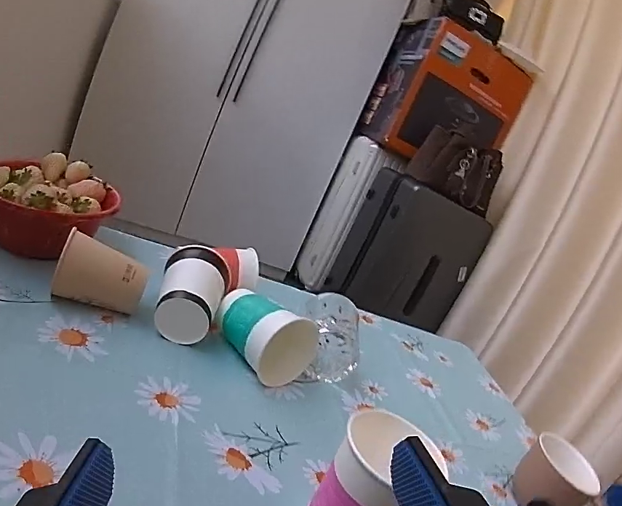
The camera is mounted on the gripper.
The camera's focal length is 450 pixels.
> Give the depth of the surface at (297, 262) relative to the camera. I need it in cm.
193.2 cm.
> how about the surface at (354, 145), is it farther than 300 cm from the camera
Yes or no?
No.
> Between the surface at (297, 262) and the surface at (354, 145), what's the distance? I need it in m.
0.553 m.
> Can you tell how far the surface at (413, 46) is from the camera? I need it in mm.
1553 mm.
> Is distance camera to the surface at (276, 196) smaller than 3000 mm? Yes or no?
Yes.
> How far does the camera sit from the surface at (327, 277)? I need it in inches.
66.5 in.
